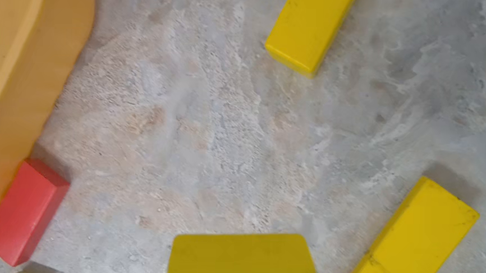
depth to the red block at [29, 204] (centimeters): 23.9
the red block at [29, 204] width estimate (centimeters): 3.2
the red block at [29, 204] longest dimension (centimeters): 6.2
